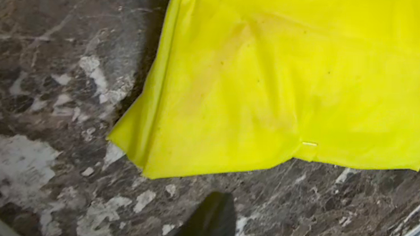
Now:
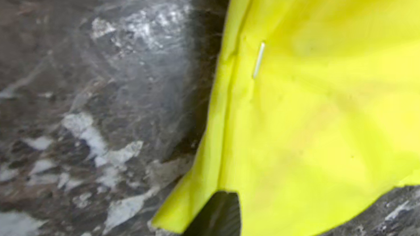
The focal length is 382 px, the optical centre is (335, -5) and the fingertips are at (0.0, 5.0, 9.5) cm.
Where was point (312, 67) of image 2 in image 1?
out of view
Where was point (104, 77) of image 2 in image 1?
[108, 27]
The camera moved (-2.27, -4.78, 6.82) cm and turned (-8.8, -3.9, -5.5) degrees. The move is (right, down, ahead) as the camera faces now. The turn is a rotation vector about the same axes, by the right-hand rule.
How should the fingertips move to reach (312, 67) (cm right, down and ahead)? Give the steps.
Same point in image 1: out of view, so can't triangulate
Estimated depth: about 13.2 cm
Right of the camera: about -0.8 cm
Down from the camera: about 2.3 cm
From the fingertips = (right, down, depth) - fingertips = (-0.8, 2.3, 13.2) - (0.0, 5.0, 9.5) = (-0.8, -2.7, 3.7) cm
Would the fingertips close on that exact spot? no
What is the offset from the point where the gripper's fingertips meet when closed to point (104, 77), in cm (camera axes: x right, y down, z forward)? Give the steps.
Same point in image 1: (108, 27)
Lens distortion: small
Corrected for the turn = (108, 27) rotated by (8.8, 3.9, 5.5) degrees = (142, -52)
Disparity in y = -52 - 77 = -129 px
Pixels from centre = -52 - (-5) = -47 px
Depth = (focal length * move down - pixels from centre * move ahead) / disparity = (382 * (-4.78) - (-47) * 6.82) / (-129) = (-1825.96 - (-320.54)) / (-129) = -1505.42 / (-129) = 11.7 cm
Right of the camera: about -7.1 cm
Down from the camera: about 2.3 cm
From the fingertips = (right, down, depth) - fingertips = (-7.1, 2.3, 11.7) - (0.0, 5.0, 9.5) = (-7.1, -2.7, 2.2) cm
Would the fingertips close on that exact spot? no
